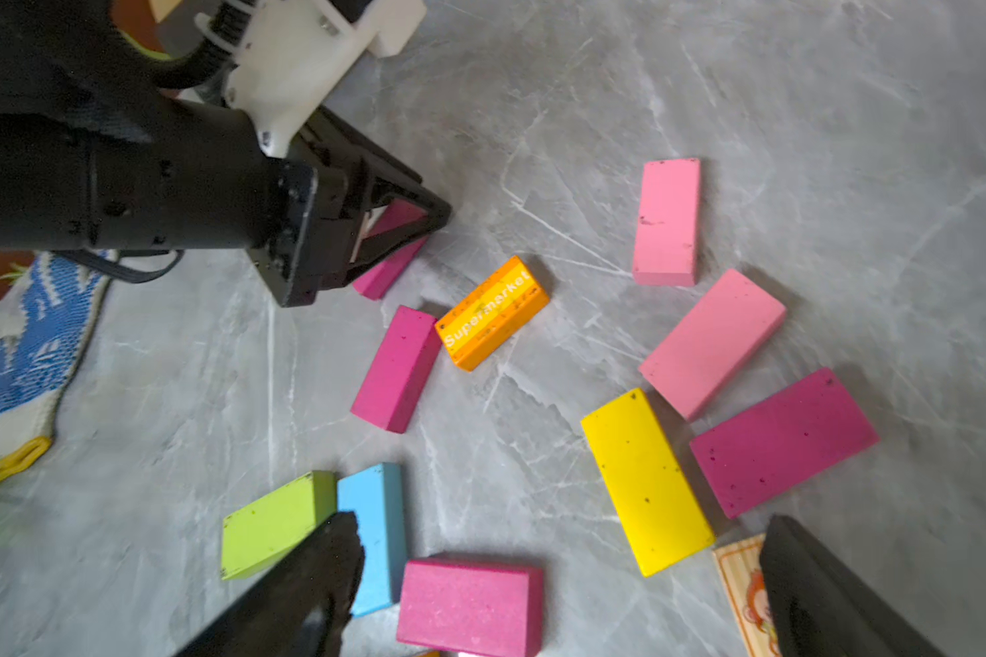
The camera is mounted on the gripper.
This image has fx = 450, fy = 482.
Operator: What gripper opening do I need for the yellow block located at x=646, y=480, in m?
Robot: 0.029 meters.
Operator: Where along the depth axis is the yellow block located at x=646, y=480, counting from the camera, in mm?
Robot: 177 millimeters.
